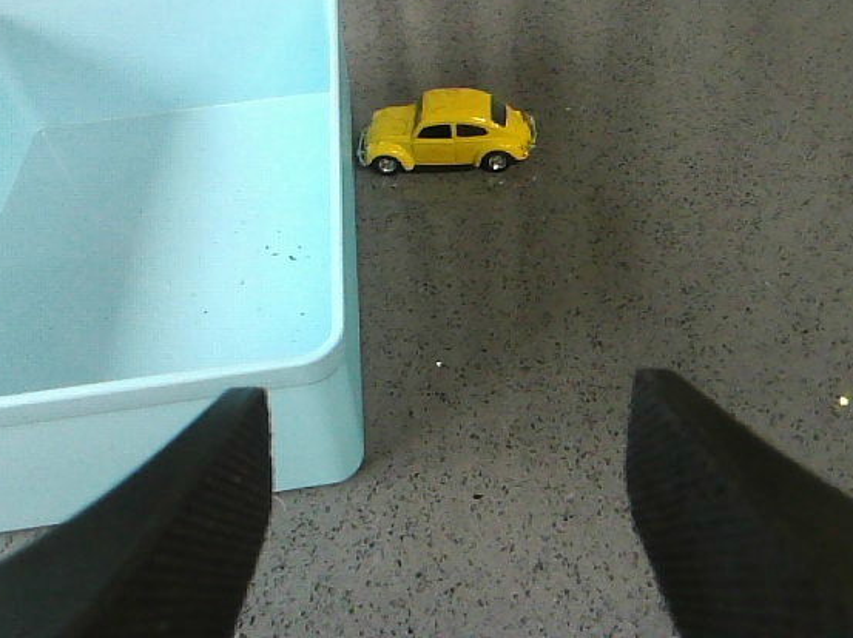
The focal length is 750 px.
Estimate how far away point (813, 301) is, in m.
0.380
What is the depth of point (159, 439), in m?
0.278
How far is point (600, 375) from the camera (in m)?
0.359
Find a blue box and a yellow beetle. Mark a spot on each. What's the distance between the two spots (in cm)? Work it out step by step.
Blue box: pixel (165, 214), depth ~ 45.7 cm
Yellow beetle: pixel (454, 125), depth ~ 45.5 cm
Offset across the image ~ 18.2 cm
Depth offset = 45.7 - 45.5 = 0.2 cm
Distance = sqrt(offset across the image**2 + depth offset**2) = sqrt(18.2**2 + 0.2**2) = 18.2 cm
